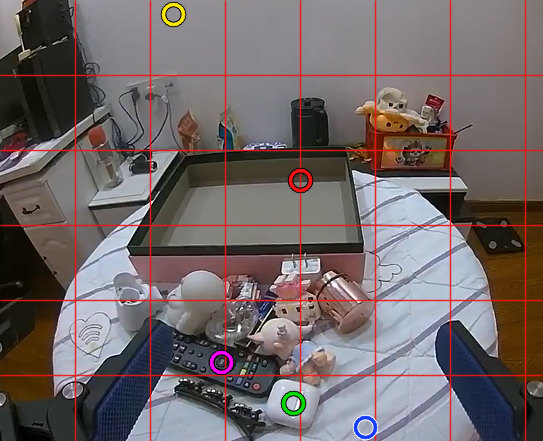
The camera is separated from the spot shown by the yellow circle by 102.1 centimeters.
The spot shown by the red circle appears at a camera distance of 52.2 centimeters.
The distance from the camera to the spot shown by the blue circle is 21.4 centimeters.
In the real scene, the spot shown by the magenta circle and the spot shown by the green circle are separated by 8.2 centimeters, point to point.
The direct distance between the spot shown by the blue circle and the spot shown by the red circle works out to 39.2 centimeters.
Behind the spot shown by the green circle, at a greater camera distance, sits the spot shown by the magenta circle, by 4.7 centimeters.
